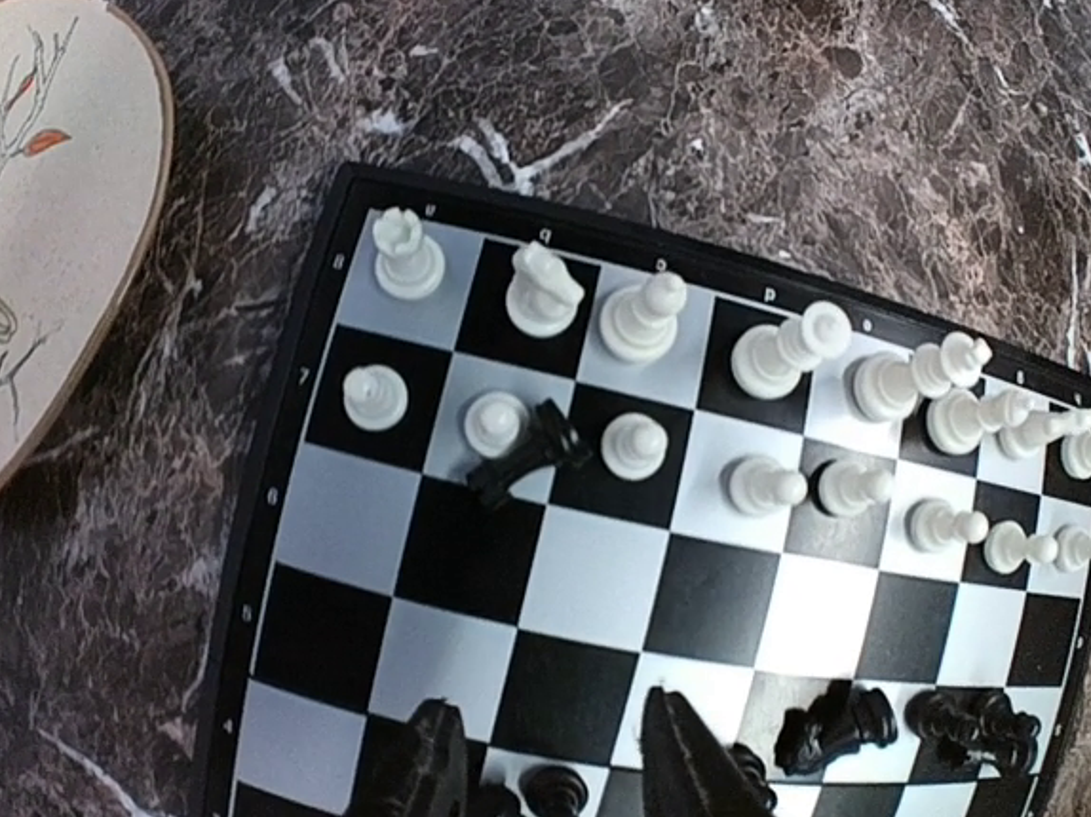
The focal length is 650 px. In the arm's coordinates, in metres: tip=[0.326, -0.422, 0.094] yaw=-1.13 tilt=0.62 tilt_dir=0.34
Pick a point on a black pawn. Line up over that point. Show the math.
Black pawn: at (557, 793)
Going straight down, the gripper lands at: (535, 648)
Gap right in the image ≈ 0.006 m
Gap up in the image ≈ -0.037 m
Image right, in the arm's axes = (cos(yaw), sin(yaw)) = (cos(-1.13), sin(-1.13)) = (0.427, -0.904)
Image up, in the arm's axes = (-sin(yaw), cos(yaw)) = (0.904, 0.427)
Move = gap right × image right + gap up × image up = 0.006 × (0.427, -0.904) + (-0.037) × (0.904, 0.427) = (-0.031, -0.021) m
New position = tip + move = (0.326, -0.422) + (-0.031, -0.021) = (0.295, -0.443) m
Length of the move = √((-0.031)² + (-0.021)²) = 0.037 m
Already lined up (within 0.02 m)? 0.037 ≥ 0.02, so no
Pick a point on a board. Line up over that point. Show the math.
Board: at (379, 595)
Going straight down, the gripper lands at: (535, 648)
Gap right in the image ≈ -0.038 m
Gap up in the image ≈ 0.013 m
Image right, in the arm's axes = (cos(yaw), sin(yaw)) = (cos(-1.13), sin(-1.13)) = (0.427, -0.904)
Image up, in the arm's axes = (-sin(yaw), cos(yaw)) = (0.904, 0.427)
Move = gap right × image right + gap up × image up = -0.038 × (0.427, -0.904) + 0.013 × (0.904, 0.427) = (-0.004, 0.040) m
New position = tip + move = (0.326, -0.422) + (-0.004, 0.040) = (0.322, -0.382) m
Length of the move = √((-0.004)² + 0.040²) = 0.040 m
Already lined up (within 0.02 m)? 0.040 ≥ 0.02, so no
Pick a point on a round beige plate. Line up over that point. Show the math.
Round beige plate: at (57, 90)
Going straight down, the gripper lands at: (535, 648)
Gap right in the image ≈ -0.171 m
Gap up in the image ≈ 0.175 m
Image right, in the arm's axes = (cos(yaw), sin(yaw)) = (cos(-1.13), sin(-1.13)) = (0.427, -0.904)
Image up, in the arm's axes = (-sin(yaw), cos(yaw)) = (0.904, 0.427)
Move = gap right × image right + gap up × image up = -0.171 × (0.427, -0.904) + 0.175 × (0.904, 0.427) = (0.085, 0.229) m
New position = tip + move = (0.326, -0.422) + (0.085, 0.229) = (0.411, -0.193) m
Length of the move = √(0.085² + 0.229²) = 0.244 m
Already lined up (within 0.02 m)? 0.244 ≥ 0.02, so no
